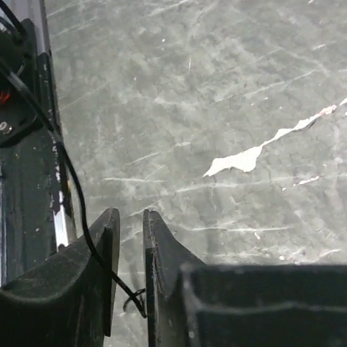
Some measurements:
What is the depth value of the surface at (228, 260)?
~20.7 centimeters.
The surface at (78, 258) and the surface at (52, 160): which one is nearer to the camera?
The surface at (78, 258).
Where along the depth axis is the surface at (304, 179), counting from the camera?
~21.2 centimeters.
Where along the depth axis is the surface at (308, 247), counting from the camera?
~19.3 centimeters.
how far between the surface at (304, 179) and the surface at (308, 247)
~3.9 centimeters.
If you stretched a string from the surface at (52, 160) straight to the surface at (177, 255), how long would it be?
~24.3 centimeters.
